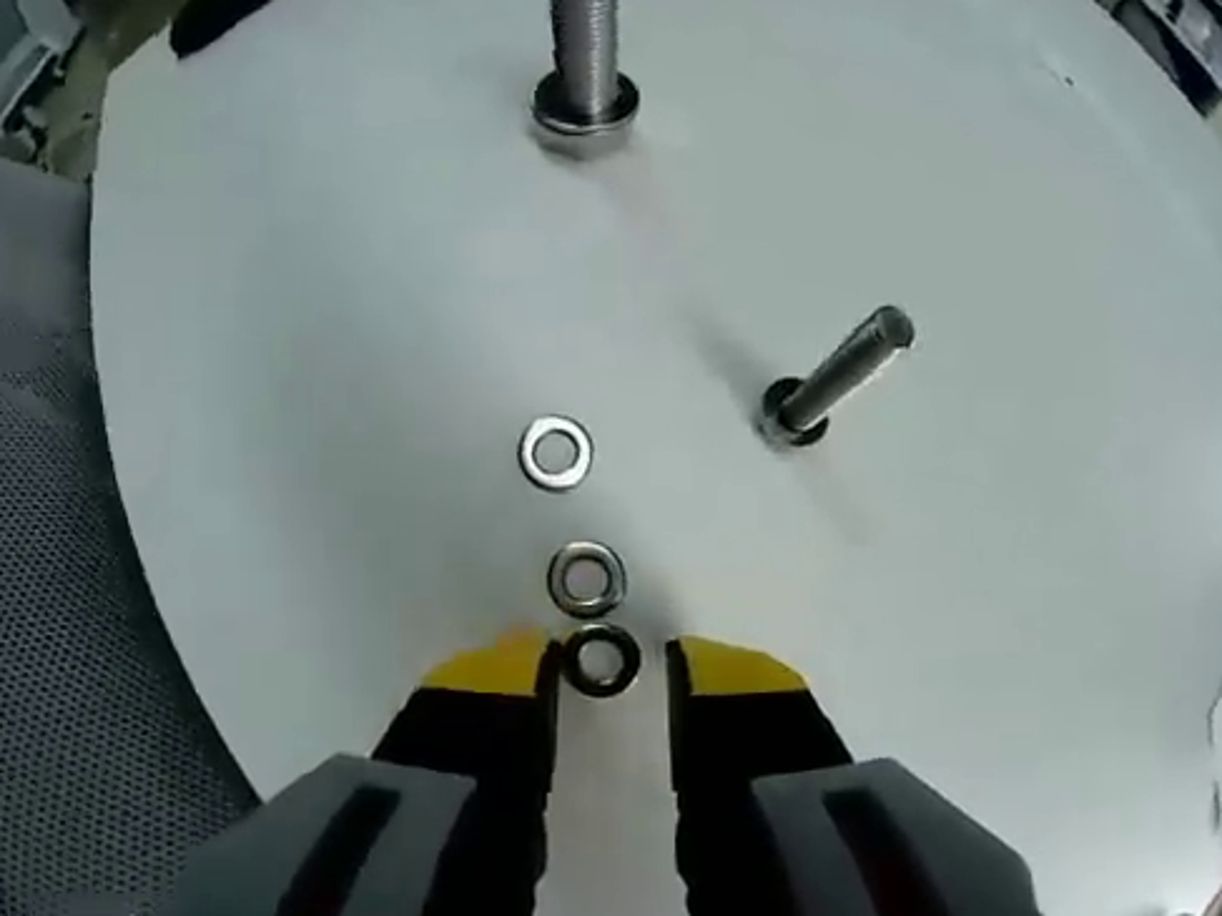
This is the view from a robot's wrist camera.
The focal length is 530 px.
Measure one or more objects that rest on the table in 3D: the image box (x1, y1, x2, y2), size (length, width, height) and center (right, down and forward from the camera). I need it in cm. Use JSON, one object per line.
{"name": "metal bolt", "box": [760, 306, 916, 447], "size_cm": [1.7, 1.3, 5.9], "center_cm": [4.7, -1.5, 11.1]}

